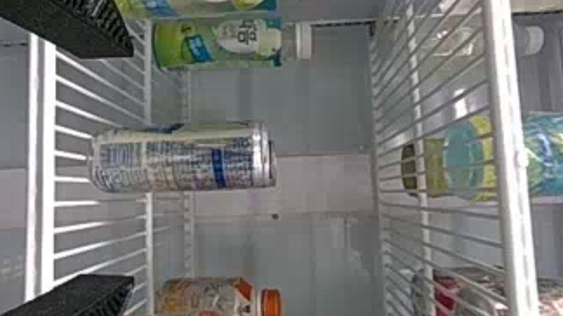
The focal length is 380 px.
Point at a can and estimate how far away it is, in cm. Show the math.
Position in the image: (179, 157)
Edges: (180, 123), (182, 189)
Apparent size = √((182 - 180)² + (189 - 123)²) = 66 px
Physical size ≈ 5.1 cm
Depth = focal length · physical size / apparent size = 380 · 5.1 / 66 = 29.4 cm
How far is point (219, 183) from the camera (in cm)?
28.7
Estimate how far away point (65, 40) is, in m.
0.15
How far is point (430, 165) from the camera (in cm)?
38.0
